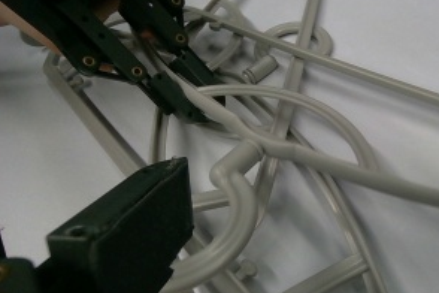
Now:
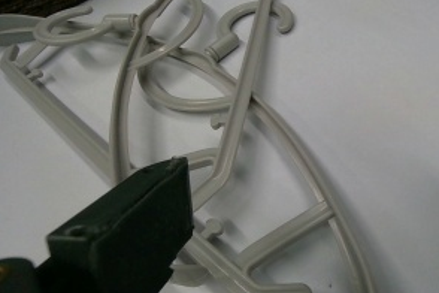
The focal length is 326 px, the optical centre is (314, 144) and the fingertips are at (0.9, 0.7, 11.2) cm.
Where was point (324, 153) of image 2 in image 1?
[361, 199]
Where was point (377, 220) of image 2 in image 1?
[410, 278]
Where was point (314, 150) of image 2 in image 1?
[350, 195]
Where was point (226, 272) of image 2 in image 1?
out of view
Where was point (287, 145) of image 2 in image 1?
[324, 187]
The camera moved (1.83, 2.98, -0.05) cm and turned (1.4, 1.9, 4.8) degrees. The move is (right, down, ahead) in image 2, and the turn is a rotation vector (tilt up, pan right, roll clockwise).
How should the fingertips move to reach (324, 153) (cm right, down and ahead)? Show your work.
In image 1: (361, 199)
Lens distortion: small
Without the rotation = (361, 199) rotated by (-1.4, -1.9, -4.8) degrees = (355, 203)
Shift in y = 203 − 153 = 50 px
Pixels from centre = 203 − 144 = 59 px
Depth = (focal length × move down − pixels from centre × move ahead) / shift = (326 × 2.98 − 59 × (-0.05)) / 50 = (971.48 − (-2.95)) / 50 = 974.43 / 50 = 19.5 cm
Right of the camera = (x − centre x) × depth / focal length = (324 − 314) × 19.5 / 326 = 0.6 cm
Down from the camera = (y − centre y) × depth / focal length = (153 − 144) × 19.5 / 326 = 0.5 cm
Offset = (right, down, depth) − fingertips = (0.6, 0.5, 19.5) − (0.9, 0.7, 11.2) = (-0.3, -0.2, 8.3) cm
Would the fingertips close on that exact spot? no
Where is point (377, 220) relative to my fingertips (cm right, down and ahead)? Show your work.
In image 1: (410, 278)
Lens distortion: small
Without the rotation = (410, 278) rotated by (-1.4, -1.9, -4.8) degrees = (410, 278)
Shift in y = 278 − 220 = 58 px
Pixels from centre = 278 − 144 = 134 px
Depth = (focal length × move down − pixels from centre × move ahead) / shift = (326 × 2.98 − 134 × (-0.05)) / 58 = (971.48 − (-6.7)) / 58 = 978.18 / 58 = 16.9 cm
Right of the camera = (x − centre x) × depth / focal length = (377 − 314) × 16.9 / 326 = 3.3 cm
Down from the camera = (y − centre y) × depth / focal length = (220 − 144) × 16.9 / 326 = 3.9 cm
Offset = (right, down, depth) − fingertips = (3.3, 3.9, 16.9) − (0.9, 0.7, 11.2) = (2.4, 3.2, 5.7) cm
Would the fingertips close on that exact spot? no
